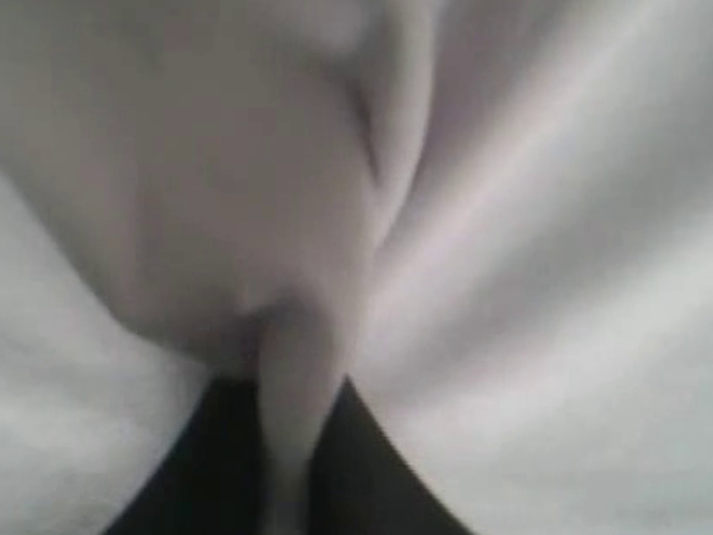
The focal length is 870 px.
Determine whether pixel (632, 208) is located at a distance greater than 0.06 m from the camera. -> yep
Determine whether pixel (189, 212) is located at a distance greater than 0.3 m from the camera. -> nope
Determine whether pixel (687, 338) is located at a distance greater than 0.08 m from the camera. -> yep
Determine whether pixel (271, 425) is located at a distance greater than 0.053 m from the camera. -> yep
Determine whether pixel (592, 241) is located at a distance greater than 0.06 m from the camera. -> yep
